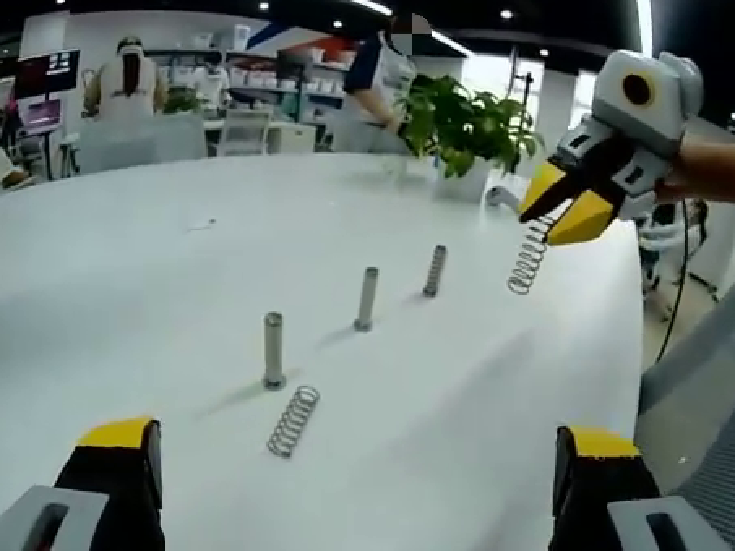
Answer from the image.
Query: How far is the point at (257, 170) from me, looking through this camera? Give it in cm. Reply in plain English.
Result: 88.8 cm, roughly.
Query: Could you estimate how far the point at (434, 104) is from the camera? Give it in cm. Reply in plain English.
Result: I'd say 81.3 cm.
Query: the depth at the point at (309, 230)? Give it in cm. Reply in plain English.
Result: Depth: 50.7 cm.
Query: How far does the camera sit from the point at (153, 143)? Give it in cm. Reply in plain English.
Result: Approximately 89.6 cm.
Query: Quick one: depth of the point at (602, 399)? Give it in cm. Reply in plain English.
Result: Approximately 24.2 cm.
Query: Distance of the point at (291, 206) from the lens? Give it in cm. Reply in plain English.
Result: Roughly 61.2 cm.
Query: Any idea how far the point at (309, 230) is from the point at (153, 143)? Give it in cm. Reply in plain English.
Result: I'd say 80.7 cm.
